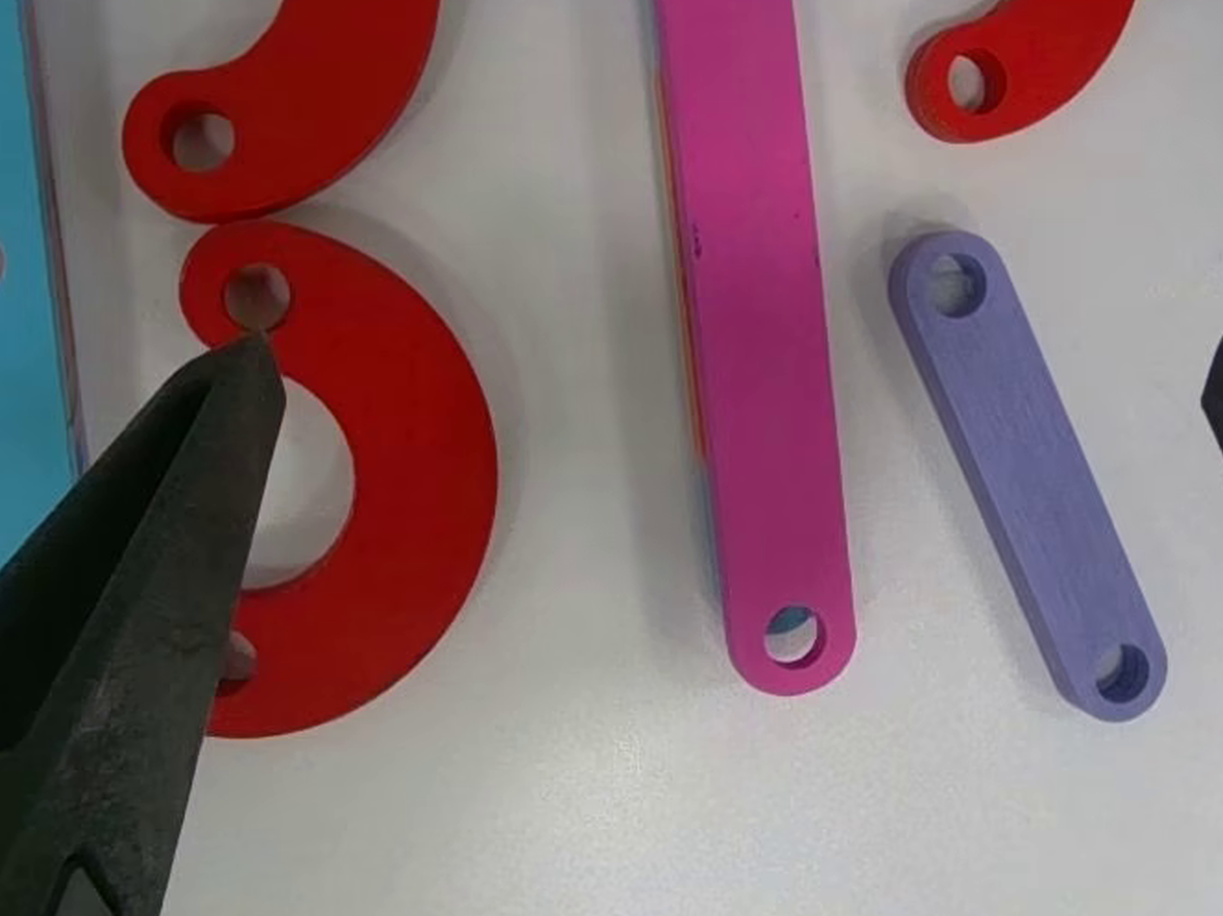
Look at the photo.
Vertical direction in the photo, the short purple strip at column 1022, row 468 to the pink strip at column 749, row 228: up.
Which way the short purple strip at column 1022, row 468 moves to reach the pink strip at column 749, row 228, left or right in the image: left.
